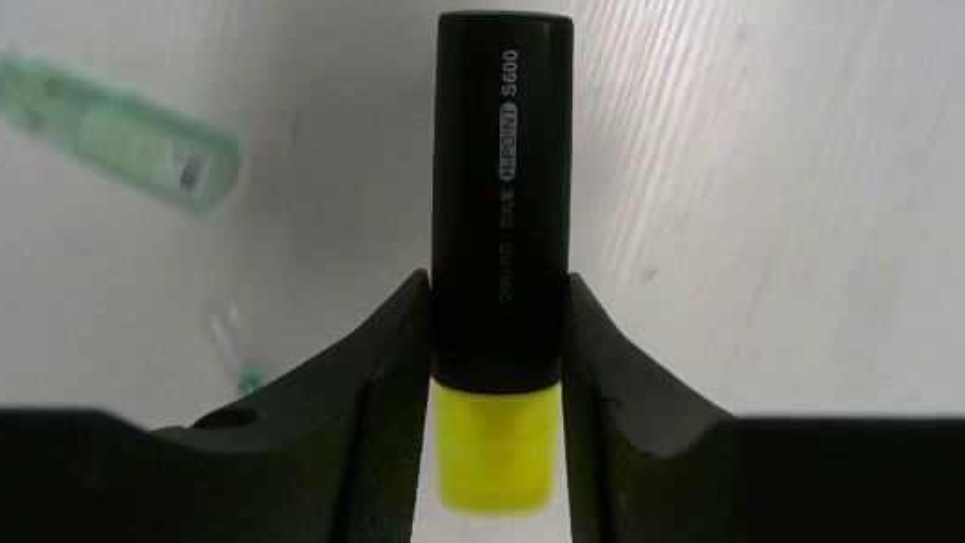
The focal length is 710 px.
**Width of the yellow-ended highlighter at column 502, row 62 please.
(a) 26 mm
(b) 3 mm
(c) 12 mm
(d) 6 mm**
a

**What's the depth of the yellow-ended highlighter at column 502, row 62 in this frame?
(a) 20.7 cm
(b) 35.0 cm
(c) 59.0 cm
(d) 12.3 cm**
d

